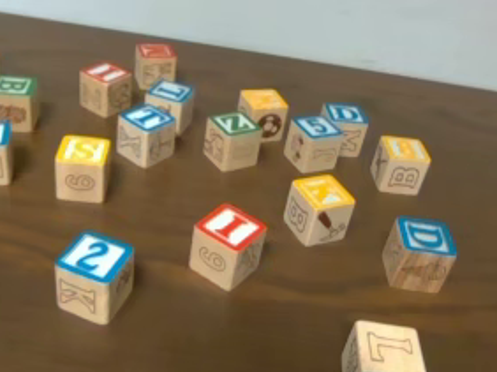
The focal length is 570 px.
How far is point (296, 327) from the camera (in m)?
0.303
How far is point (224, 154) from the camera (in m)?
0.405
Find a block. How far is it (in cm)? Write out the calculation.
Position in the image: (97, 261)
Edges: (78, 316), (109, 239)
Size in pixels = sqrt((109 - 78)**2 + (316 - 239)**2) = 83 px
True size ~ 4.1 cm
Depth = focal length * true size / size in pixels = 570 * 4.1 / 83 = 28.2 cm
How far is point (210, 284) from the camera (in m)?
0.319
